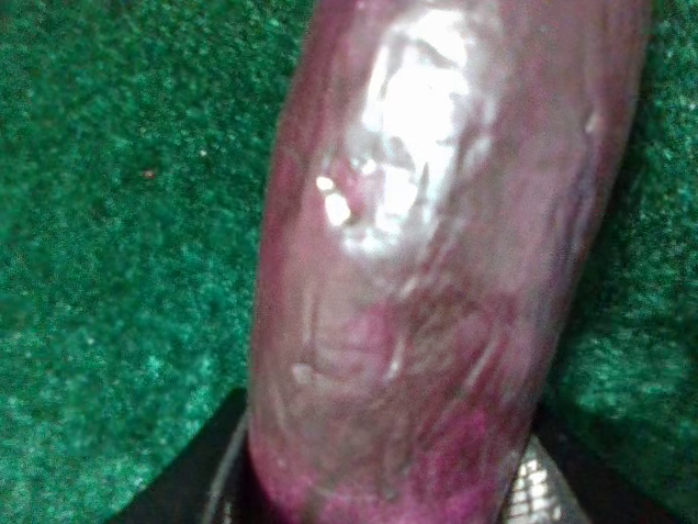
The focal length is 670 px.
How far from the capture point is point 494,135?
0.068 meters

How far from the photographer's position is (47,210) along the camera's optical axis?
0.123 metres

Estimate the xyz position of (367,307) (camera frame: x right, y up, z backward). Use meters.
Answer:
(0.002, -0.005, -0.073)

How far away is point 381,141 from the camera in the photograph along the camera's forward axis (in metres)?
0.069

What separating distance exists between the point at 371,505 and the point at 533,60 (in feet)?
0.178

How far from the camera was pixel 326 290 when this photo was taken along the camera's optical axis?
0.074m

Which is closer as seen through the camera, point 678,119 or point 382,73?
point 382,73

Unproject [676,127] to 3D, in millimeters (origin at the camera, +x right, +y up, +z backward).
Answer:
(55, 23, -114)

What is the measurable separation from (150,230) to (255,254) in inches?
0.76

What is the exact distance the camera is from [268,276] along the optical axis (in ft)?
0.261

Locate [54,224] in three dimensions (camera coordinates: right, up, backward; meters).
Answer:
(-0.054, 0.007, -0.123)

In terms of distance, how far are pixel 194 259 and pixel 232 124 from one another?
2.6 cm

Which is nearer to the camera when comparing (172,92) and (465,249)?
(465,249)

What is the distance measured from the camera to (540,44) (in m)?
0.066

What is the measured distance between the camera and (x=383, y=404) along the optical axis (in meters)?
0.077

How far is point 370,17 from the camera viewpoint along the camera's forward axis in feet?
0.221

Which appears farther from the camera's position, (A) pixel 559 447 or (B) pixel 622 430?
(B) pixel 622 430

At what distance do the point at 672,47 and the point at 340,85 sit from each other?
0.232ft

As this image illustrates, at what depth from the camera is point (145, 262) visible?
12.4cm

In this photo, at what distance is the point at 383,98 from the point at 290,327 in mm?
28

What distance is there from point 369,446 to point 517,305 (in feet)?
0.078
